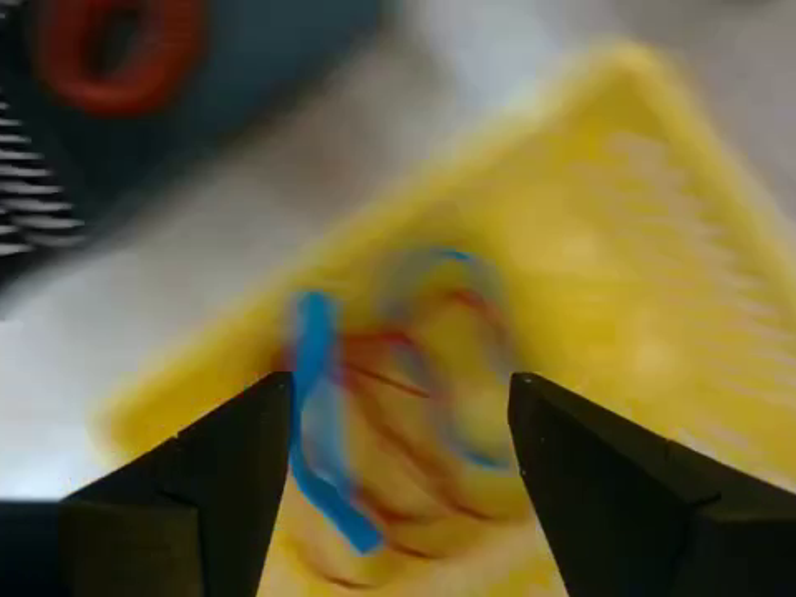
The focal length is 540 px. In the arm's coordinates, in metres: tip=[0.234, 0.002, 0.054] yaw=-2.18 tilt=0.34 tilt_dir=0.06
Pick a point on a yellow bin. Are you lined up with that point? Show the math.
Yellow bin: at (682, 216)
Where the gripper would land: (428, 341)
Error right in the image ≈ 0.072 m
Error up in the image ≈ 0.040 m
Image right, in the arm's axes = (cos(yaw), sin(yaw)) = (cos(-2.18), sin(-2.18)) = (-0.572, -0.820)
Image up, in the arm's axes = (-sin(yaw), cos(yaw)) = (0.820, -0.572)
Move = error right · image right + error up · image up = 0.072 · (-0.572, -0.820) + 0.040 · (0.820, -0.572) = (-0.008, -0.082) m
Target = tip + move = (0.234, 0.002) + (-0.008, -0.082) = (0.226, -0.080) m
Distance to move = √((-0.008)² + (-0.082)²) = 0.082 m
Lined up (within 0.02 m)? 0.082 ≥ 0.02, so no
